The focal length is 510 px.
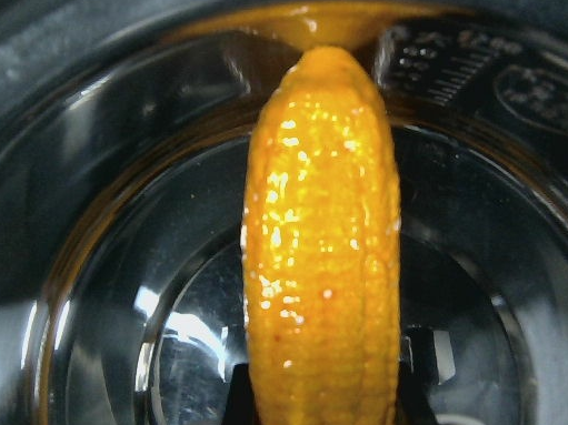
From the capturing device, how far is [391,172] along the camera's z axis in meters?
0.123

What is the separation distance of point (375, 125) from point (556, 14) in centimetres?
4.2

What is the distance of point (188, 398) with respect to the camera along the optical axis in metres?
0.175

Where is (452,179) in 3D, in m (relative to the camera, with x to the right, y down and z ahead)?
(0.052, -0.010, 0.159)

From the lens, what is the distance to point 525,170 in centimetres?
14.3

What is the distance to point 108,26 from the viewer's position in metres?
0.097

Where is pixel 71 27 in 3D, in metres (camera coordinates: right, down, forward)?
(-0.040, -0.035, 0.096)

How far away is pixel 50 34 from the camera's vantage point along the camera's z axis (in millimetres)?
95

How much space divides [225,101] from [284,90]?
0.023 meters

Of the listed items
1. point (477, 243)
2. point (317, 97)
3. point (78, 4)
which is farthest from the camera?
point (477, 243)

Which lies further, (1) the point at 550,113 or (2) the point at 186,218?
(2) the point at 186,218

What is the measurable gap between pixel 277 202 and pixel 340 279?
23 millimetres

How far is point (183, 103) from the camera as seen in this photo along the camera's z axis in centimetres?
12.9

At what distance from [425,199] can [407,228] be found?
0.013 meters

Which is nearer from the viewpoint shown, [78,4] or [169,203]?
[78,4]

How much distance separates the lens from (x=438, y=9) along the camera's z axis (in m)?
0.097

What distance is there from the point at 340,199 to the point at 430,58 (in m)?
0.038

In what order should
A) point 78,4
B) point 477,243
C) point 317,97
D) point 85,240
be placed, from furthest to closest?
point 477,243, point 85,240, point 317,97, point 78,4

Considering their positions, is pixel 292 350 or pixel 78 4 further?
pixel 292 350

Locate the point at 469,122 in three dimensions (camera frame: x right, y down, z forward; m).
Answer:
(0.050, -0.024, 0.139)

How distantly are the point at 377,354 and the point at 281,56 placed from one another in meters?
0.075

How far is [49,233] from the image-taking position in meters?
0.135

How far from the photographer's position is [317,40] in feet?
0.375
